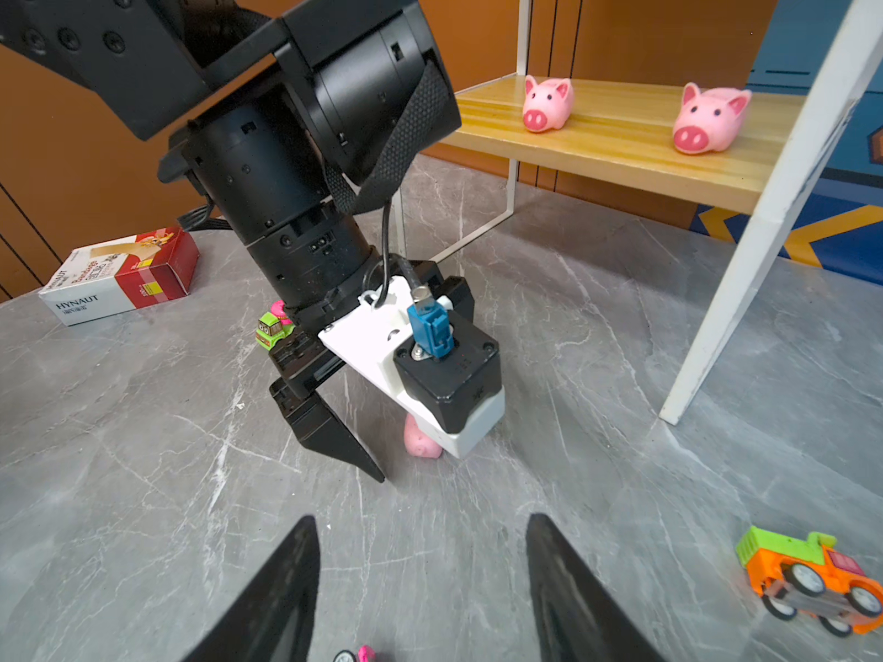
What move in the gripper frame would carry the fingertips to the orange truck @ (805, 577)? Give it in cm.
18.3 cm right; 9.4 cm down; 4.2 cm forward.
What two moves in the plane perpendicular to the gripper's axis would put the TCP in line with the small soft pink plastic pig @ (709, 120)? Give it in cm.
15.8 cm right; 8.7 cm up.
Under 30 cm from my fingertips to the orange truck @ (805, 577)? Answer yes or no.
Yes.
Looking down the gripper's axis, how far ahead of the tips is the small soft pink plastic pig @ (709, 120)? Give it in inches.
6.3 in.
